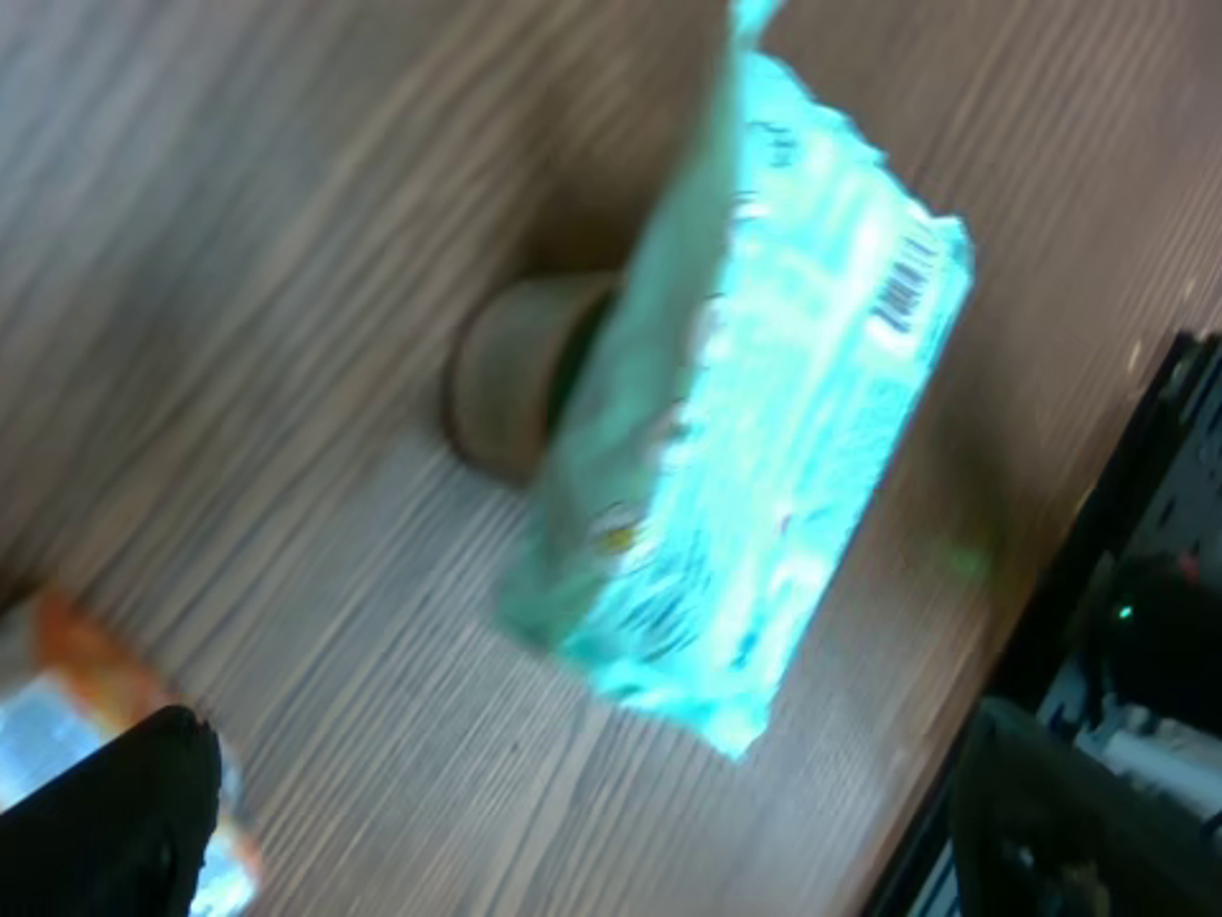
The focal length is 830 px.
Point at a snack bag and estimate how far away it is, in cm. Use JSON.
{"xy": [754, 378], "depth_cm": 14.8}
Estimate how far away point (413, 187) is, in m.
0.22
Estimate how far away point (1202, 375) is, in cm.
40.3
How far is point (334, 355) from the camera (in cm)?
22.0
